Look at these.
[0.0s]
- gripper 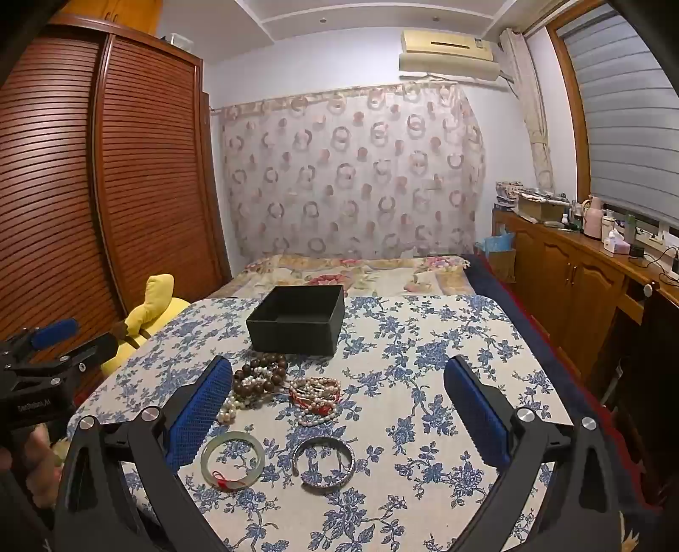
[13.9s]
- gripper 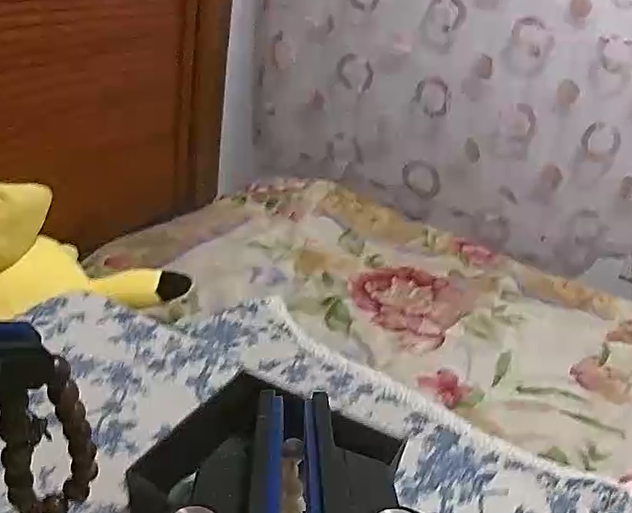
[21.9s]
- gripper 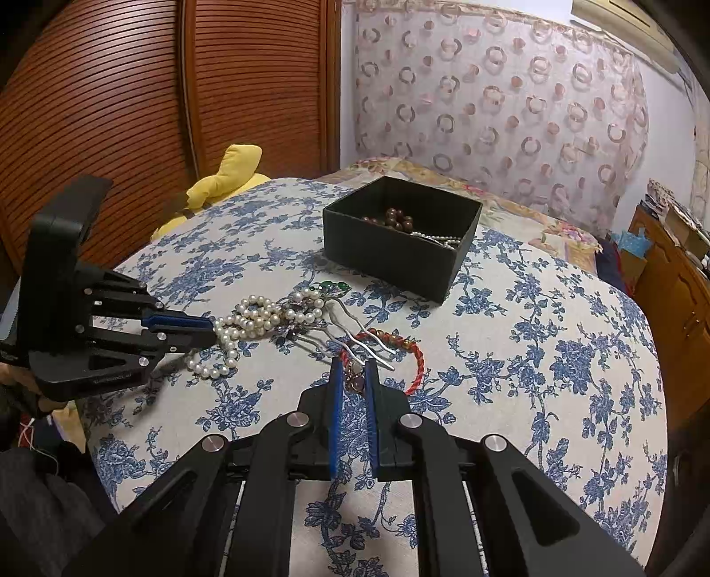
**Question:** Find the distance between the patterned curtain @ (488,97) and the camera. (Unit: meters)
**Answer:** about 1.34 meters

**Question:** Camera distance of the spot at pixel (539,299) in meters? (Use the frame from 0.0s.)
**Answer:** about 1.32 meters

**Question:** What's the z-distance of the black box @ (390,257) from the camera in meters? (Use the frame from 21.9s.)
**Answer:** about 0.23 meters

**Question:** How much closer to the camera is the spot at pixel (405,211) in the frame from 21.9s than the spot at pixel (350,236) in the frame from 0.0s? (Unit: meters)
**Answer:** 1.92 meters

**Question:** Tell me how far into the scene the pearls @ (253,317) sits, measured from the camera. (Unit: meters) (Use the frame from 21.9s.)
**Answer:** about 0.21 meters

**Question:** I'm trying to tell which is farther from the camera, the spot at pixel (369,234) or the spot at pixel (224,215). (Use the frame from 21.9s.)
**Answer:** the spot at pixel (224,215)

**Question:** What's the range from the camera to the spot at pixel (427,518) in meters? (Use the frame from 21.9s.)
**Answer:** about 0.04 meters

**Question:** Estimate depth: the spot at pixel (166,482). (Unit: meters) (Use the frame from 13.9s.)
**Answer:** about 0.34 meters

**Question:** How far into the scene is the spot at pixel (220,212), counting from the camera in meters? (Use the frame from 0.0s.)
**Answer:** about 2.19 meters

